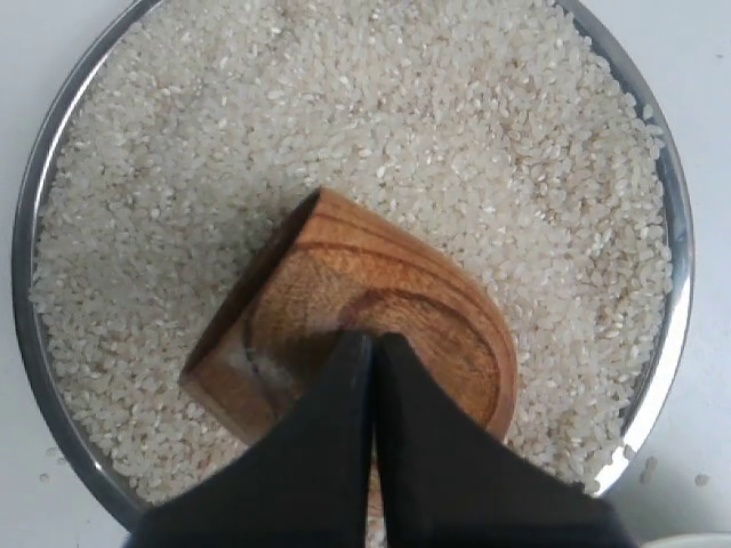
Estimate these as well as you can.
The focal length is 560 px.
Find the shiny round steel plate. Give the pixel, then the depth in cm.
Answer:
(681, 262), 18 centimetres
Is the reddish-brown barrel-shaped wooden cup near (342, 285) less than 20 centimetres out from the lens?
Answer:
Yep.
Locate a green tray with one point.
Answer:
I'd need a view that shows the green tray, and this one doesn't.
